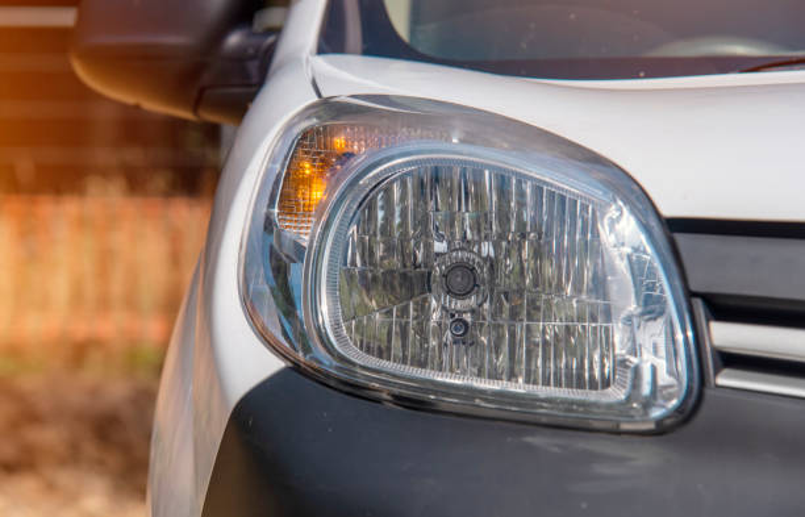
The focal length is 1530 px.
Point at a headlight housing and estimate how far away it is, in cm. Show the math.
Location: (467, 267)
Edge pixels: (258, 192), (692, 350)
Span in the image = sqrt((692 - 258)^2 + (350 - 192)^2) = 462 px
True span ≈ 39.0 cm
Distance = focal length * true span / span in the image = 1530 * 39.0 / 462 = 129.2 cm
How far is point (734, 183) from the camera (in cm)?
125.2
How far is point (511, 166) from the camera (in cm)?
130.3
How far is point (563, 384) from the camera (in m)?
1.268
